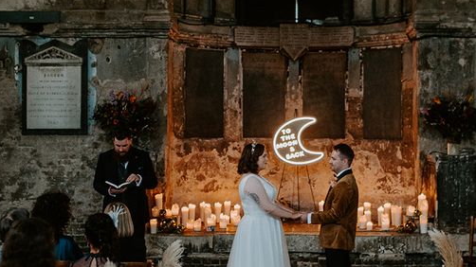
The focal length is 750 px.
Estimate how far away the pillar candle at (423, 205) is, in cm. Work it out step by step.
Edge pixels: (423, 193), (423, 214)
Actual span ≈ 28.9 cm
Span in the image = 214 − 193 = 21 px
Distance from the camera = focal length × actual span ÷ span in the image = 750 × 28.9 ÷ 21 = 1032.1 cm
